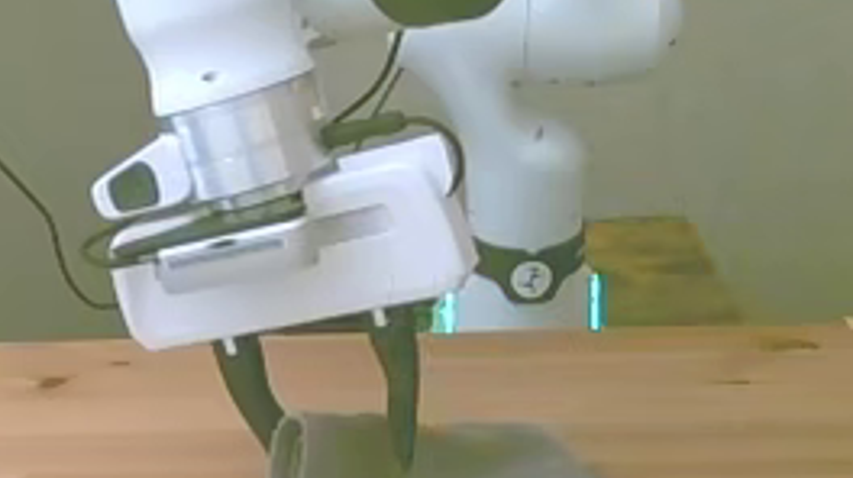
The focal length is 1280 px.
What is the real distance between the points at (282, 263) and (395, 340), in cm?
7.3
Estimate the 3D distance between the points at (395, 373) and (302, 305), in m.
0.062
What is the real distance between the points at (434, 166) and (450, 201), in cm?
2.1
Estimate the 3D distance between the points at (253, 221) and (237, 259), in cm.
3.3
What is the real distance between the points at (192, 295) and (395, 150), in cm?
14.1
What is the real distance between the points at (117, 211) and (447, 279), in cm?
17.9
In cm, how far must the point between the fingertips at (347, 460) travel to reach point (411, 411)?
5.4
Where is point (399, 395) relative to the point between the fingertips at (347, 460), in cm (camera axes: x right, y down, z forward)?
2.8, -3.6, -4.1
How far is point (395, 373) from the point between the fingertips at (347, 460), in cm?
7.1
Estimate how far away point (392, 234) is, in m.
0.653
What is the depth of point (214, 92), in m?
0.625
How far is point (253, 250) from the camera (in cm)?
68.4
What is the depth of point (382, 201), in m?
0.650
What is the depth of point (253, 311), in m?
0.696
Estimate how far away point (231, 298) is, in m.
0.697
